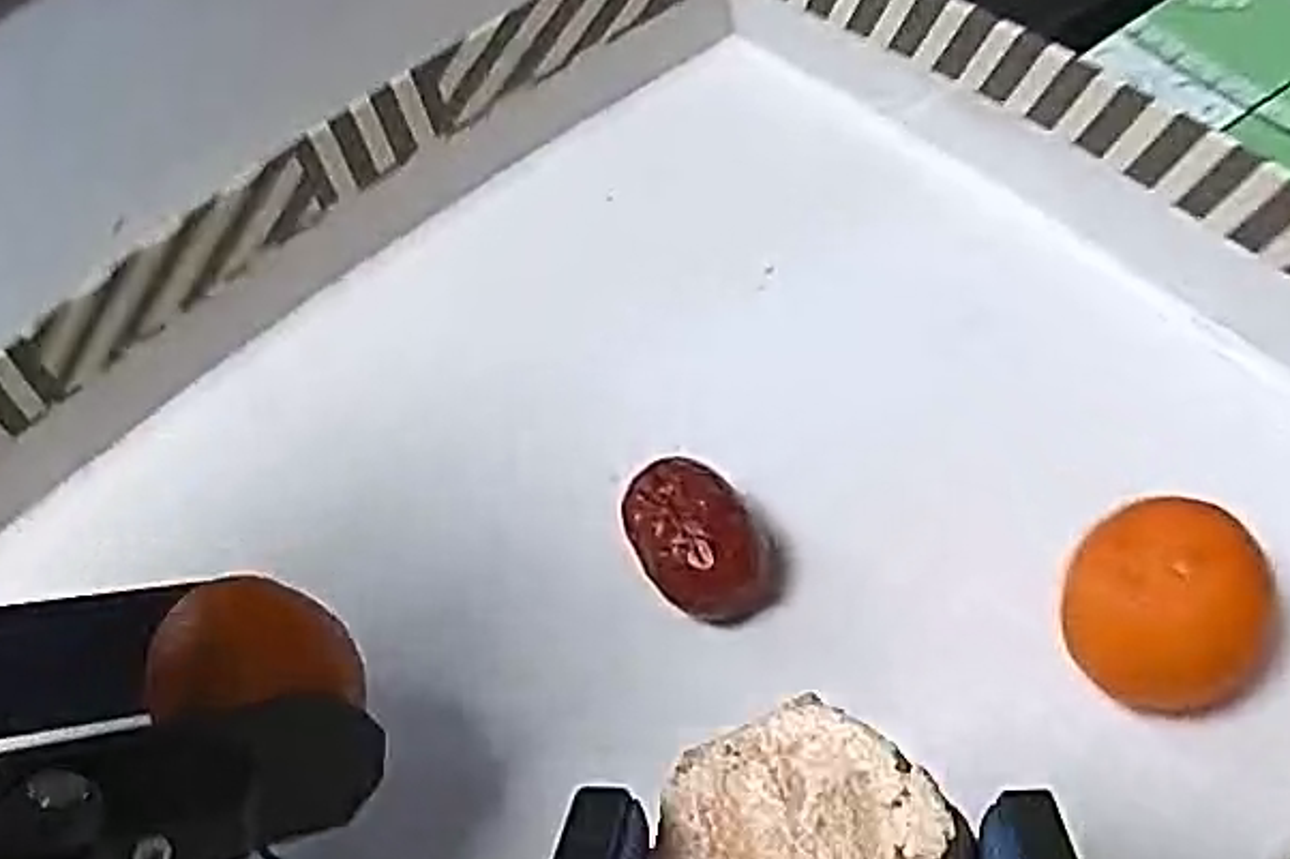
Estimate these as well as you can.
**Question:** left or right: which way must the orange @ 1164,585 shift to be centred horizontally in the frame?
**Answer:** Left.

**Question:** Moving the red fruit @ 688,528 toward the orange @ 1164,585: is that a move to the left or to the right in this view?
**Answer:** Right.

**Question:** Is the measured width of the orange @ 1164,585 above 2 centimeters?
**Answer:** Yes.

